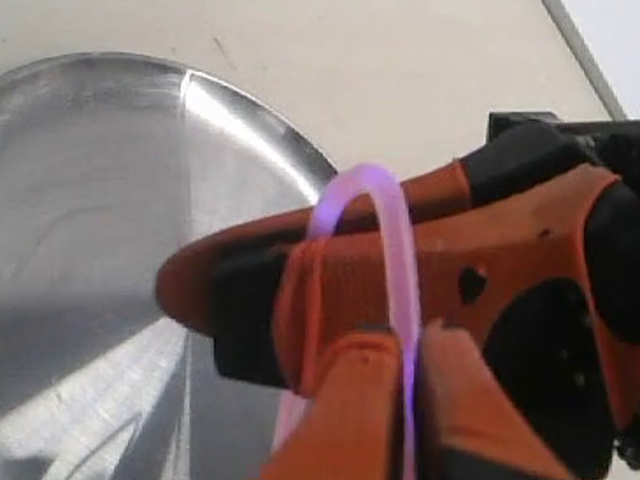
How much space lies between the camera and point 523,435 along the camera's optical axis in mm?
88

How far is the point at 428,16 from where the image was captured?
0.67 meters

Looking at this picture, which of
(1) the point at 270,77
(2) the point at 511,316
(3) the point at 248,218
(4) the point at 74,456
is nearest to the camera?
(2) the point at 511,316

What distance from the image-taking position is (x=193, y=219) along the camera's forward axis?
433 millimetres

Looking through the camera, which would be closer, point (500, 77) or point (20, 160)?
point (20, 160)

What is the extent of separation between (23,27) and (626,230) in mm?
355

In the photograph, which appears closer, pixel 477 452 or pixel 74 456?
pixel 477 452

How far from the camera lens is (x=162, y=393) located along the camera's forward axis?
15.06 inches

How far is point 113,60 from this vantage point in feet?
1.43

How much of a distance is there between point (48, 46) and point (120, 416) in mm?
189

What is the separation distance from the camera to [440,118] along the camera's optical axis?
610 millimetres

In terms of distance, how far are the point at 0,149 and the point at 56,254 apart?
0.05 metres

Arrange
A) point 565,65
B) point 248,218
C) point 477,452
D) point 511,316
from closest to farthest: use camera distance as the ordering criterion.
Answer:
point 477,452
point 511,316
point 248,218
point 565,65

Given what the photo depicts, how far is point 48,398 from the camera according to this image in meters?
0.35

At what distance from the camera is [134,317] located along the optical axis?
0.39 meters

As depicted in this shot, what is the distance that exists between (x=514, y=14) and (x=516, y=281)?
63.9cm

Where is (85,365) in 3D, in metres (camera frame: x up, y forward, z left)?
(-0.050, 0.369, 0.094)

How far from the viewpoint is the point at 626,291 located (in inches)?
6.50

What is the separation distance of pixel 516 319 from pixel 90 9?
0.36m

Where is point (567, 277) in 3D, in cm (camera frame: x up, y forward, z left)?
(-0.8, 16.8, -4.9)

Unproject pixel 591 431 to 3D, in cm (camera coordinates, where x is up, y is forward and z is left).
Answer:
(-3.9, 17.9, -5.6)

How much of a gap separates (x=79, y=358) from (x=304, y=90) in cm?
23.4

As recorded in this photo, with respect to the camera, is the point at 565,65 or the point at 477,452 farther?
the point at 565,65
